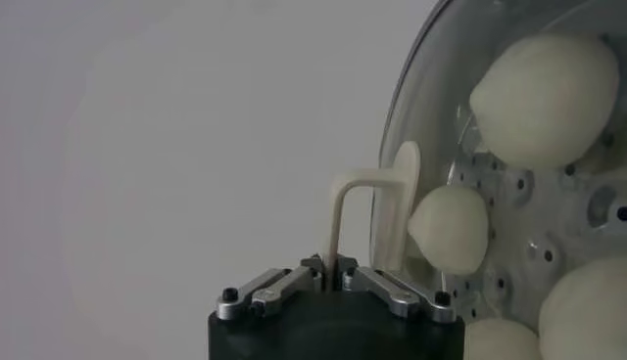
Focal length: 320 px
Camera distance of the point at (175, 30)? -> About 41.8 centimetres
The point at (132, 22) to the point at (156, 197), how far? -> About 23.4 centimetres
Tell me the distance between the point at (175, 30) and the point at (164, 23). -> About 1.6 centimetres
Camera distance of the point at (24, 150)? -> About 44.0 centimetres
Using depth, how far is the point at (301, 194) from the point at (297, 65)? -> About 18.2 centimetres
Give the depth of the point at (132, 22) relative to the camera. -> About 41.2 centimetres
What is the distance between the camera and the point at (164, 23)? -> About 41.4 centimetres
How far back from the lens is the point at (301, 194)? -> About 48.1 centimetres
